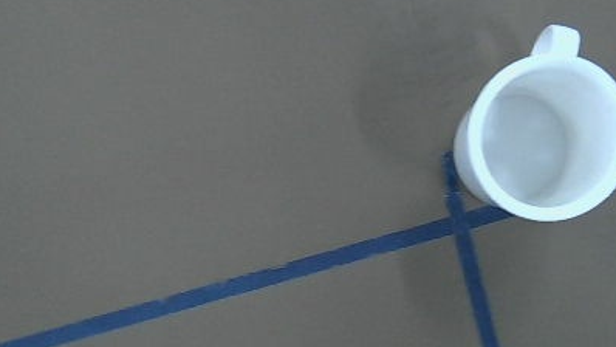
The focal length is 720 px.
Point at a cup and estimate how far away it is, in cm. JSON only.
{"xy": [544, 144], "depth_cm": 39.1}
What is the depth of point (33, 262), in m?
0.383
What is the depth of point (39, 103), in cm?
38.1
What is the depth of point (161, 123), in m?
0.385
